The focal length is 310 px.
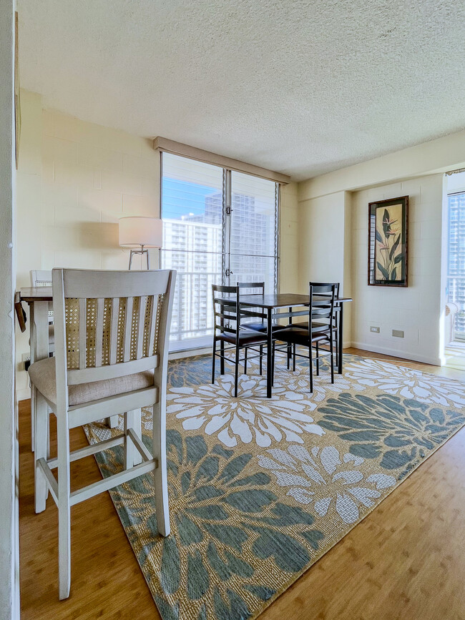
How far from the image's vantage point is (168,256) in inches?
146

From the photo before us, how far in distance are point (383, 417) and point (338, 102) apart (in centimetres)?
271

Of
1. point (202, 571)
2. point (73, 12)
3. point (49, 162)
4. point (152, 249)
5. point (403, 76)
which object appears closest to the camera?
point (202, 571)

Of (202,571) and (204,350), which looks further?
(204,350)

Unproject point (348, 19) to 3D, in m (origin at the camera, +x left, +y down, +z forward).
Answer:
(-0.70, -1.76, 1.85)

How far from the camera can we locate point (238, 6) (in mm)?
1766

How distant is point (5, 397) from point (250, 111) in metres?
3.14

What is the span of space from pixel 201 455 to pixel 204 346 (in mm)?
2383

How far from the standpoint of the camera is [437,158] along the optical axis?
3.45 m

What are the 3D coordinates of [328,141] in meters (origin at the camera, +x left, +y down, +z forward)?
(-1.11, -1.96, 3.56)

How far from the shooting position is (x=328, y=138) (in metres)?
3.47

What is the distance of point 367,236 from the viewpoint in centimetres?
436

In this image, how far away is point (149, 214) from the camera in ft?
11.6

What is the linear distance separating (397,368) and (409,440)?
1.75m

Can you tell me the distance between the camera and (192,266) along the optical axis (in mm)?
3943

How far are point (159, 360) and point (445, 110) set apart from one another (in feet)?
11.5

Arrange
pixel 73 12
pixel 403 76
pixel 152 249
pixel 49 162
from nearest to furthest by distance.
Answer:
pixel 73 12, pixel 403 76, pixel 49 162, pixel 152 249

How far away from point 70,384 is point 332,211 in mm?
4513

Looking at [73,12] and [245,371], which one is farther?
[245,371]

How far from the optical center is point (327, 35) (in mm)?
1970

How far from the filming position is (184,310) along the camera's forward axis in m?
3.91

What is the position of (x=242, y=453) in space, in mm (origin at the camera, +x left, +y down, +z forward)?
(-60, 824, 1759)

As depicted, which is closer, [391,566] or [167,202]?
[391,566]
